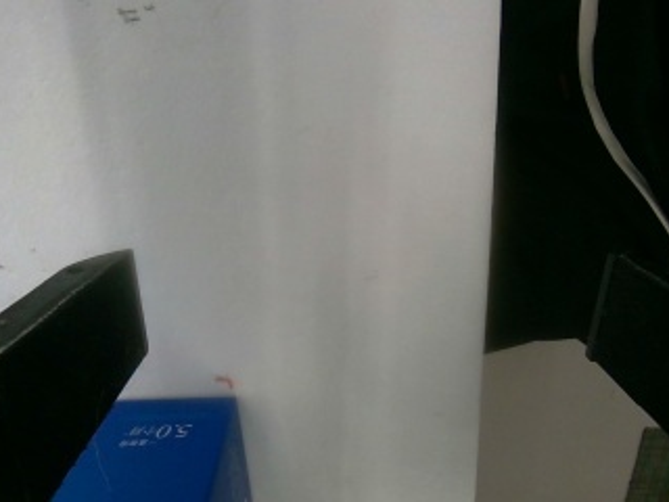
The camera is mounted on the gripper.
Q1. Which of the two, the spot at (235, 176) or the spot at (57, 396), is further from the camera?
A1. the spot at (235, 176)

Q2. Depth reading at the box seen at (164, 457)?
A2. about 215 millimetres

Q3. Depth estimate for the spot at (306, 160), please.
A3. about 218 millimetres

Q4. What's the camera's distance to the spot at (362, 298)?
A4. about 242 millimetres

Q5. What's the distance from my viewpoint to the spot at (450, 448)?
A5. about 276 millimetres

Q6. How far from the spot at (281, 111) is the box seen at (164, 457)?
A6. about 174 millimetres

